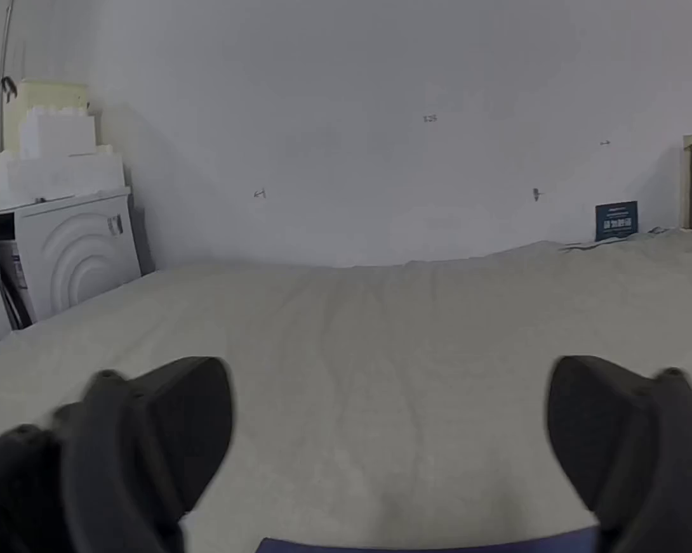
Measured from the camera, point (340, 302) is 89 cm away.
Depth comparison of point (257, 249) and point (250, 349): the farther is point (257, 249).
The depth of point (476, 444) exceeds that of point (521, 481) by 7 cm.
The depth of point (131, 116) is 134 cm.
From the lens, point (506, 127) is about 101 cm away.
